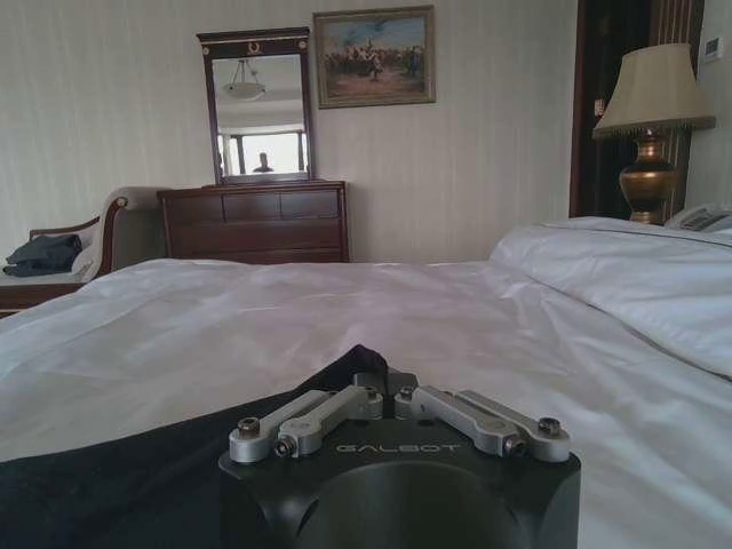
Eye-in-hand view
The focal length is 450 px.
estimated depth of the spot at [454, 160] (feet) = 10.3
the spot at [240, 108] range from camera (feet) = 10.0
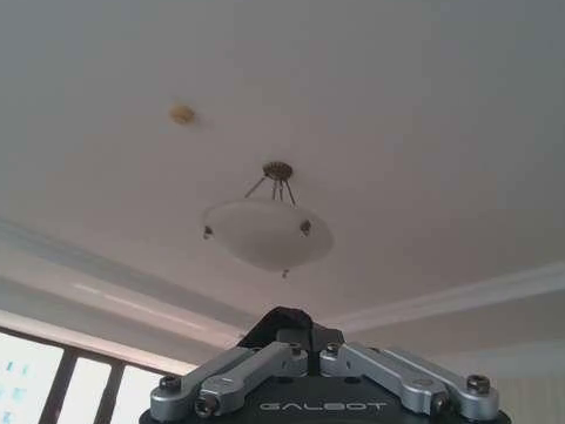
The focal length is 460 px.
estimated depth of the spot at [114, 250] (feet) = 10.9
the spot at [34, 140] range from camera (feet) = 7.5
